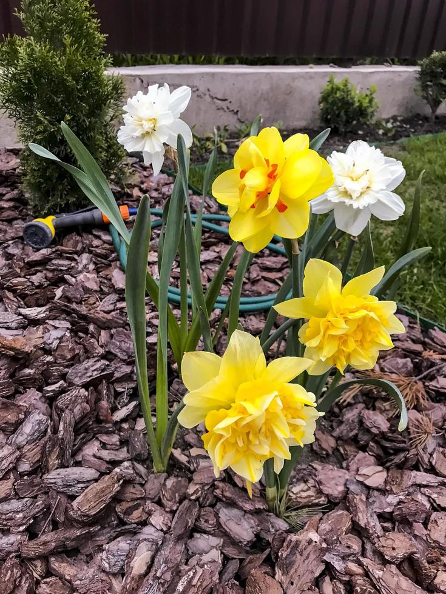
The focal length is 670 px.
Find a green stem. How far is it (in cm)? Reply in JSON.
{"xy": [182, 288], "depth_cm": 80.0}
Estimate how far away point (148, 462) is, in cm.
79.9
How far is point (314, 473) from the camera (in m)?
0.81
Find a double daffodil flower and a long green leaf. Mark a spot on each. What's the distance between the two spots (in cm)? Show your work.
Double daffodil flower: pixel (272, 188), depth ≈ 52.9 cm
Long green leaf: pixel (140, 314), depth ≈ 68.7 cm
Gap in the image plane ≈ 16.0 cm
Depth gap = 68.7 - 52.9 = 15.8 cm
Straight-line distance = √(gap in the image plane² + depth gap²) = √(16.0² + 15.8²) = 22.5 cm
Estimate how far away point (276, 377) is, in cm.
57.0
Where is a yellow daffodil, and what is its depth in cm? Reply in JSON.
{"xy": [247, 405], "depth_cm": 53.4}
